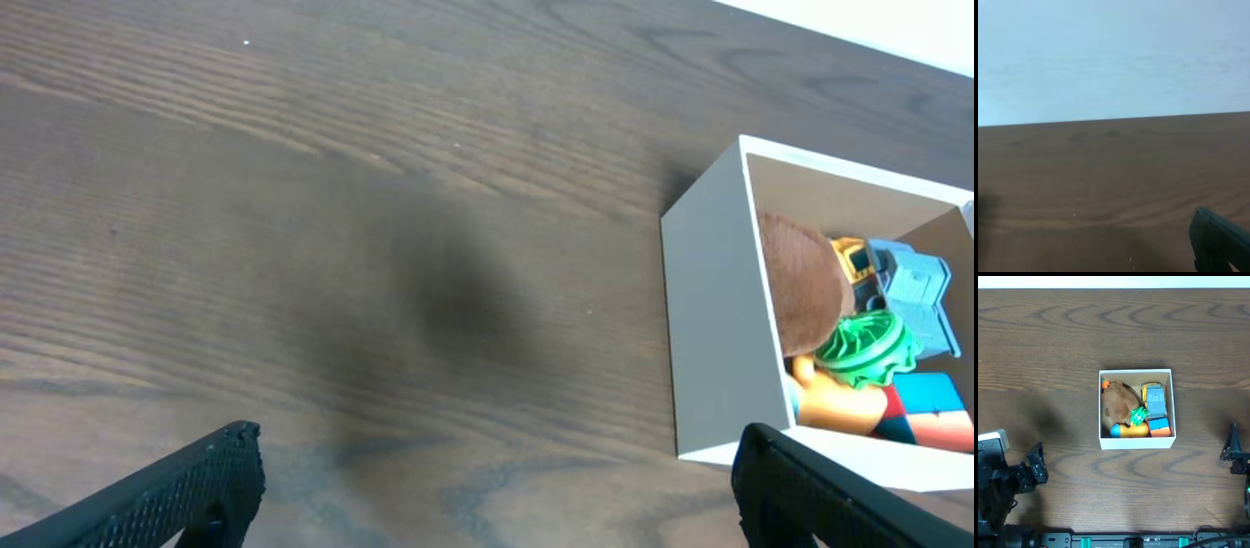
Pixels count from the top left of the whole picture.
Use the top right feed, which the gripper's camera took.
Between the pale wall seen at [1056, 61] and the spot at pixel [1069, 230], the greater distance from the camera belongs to the pale wall seen at [1056, 61].
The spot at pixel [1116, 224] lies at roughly 34.8 cm from the camera.
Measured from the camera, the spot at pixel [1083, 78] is 57.7 cm away.
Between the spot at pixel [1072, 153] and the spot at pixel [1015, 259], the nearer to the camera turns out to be the spot at pixel [1015, 259].
